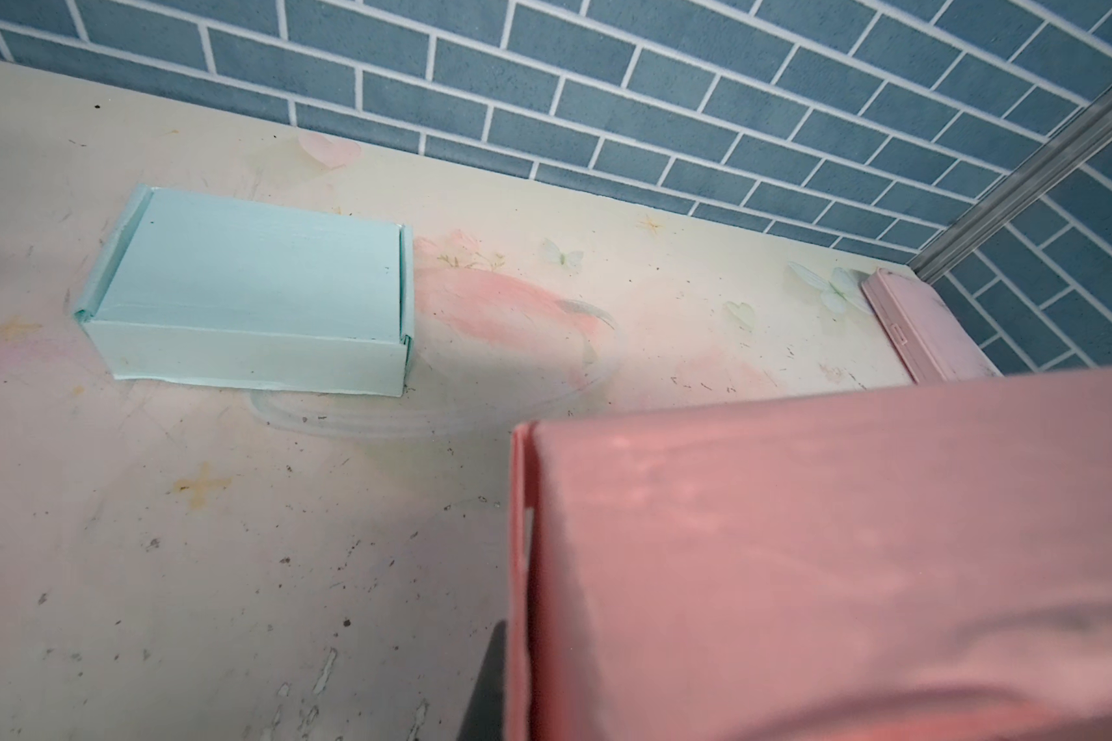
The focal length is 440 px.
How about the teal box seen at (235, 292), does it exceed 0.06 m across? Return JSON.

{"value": true}

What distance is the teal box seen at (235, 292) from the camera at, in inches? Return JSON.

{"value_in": 9.4}

